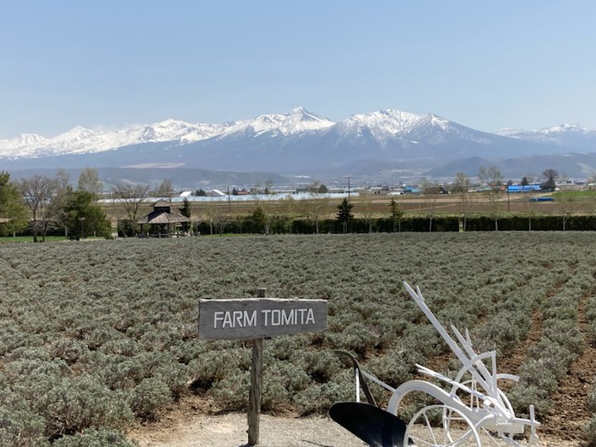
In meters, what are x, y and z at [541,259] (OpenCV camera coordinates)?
(11.51, 1.70, 28.35)

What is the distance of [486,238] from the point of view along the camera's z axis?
1846 inches

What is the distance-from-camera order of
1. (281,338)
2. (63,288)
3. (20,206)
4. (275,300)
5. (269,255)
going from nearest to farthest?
(275,300), (281,338), (63,288), (269,255), (20,206)

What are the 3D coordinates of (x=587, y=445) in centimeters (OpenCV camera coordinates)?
(375, 289, 780)

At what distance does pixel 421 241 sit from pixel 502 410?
38619mm

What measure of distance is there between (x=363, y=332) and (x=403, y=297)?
543 centimetres

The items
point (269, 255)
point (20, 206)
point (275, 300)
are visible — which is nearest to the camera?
point (275, 300)

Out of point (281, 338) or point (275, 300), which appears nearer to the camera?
point (275, 300)

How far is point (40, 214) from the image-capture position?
75.6 metres

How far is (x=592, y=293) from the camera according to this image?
19332 millimetres

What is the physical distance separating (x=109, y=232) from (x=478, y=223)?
148ft

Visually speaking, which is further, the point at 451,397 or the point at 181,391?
the point at 181,391

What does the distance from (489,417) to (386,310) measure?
35.2ft

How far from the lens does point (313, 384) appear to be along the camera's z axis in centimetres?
986

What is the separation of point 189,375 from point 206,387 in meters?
0.36

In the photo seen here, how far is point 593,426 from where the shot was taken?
780 cm

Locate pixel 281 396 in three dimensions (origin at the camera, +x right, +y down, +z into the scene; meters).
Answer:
(-0.25, 2.66, 9.04)

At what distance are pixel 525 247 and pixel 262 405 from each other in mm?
30934

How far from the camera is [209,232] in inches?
3104

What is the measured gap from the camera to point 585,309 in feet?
53.9

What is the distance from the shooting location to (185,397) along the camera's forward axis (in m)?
9.46

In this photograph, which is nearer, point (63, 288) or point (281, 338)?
point (281, 338)

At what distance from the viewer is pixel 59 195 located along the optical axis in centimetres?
7571
